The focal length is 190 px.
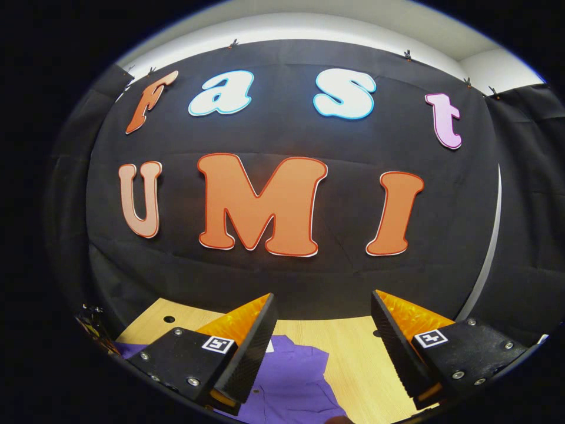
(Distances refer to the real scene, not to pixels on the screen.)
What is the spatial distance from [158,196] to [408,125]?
79.4 cm

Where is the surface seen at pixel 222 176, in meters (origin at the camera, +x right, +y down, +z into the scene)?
(-0.159, -0.104, 0.466)

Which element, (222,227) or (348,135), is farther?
(222,227)

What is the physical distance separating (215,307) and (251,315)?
69.3cm

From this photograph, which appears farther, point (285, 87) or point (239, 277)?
point (239, 277)

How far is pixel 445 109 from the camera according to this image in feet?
1.20

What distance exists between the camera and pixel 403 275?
53.3 centimetres

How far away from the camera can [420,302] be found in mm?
563

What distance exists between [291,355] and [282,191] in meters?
0.57

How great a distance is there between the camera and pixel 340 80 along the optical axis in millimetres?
400

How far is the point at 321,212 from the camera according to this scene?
47.9 cm

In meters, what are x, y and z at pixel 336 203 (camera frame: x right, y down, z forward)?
(0.139, -0.026, 0.473)

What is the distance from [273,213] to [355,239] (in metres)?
0.24

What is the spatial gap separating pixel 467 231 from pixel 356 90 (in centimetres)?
71.1

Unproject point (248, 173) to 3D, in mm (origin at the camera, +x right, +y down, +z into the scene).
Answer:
(-88, -110, 465)

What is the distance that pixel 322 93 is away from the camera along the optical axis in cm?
41.6

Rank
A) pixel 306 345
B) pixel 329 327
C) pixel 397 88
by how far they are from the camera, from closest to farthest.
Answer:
pixel 397 88, pixel 306 345, pixel 329 327

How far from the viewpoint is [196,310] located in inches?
25.71

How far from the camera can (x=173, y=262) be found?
1.869ft

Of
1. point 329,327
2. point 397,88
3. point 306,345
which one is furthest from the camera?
point 329,327

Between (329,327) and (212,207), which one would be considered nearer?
(212,207)

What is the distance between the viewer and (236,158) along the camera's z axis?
458 mm

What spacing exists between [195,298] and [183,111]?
29.65 inches
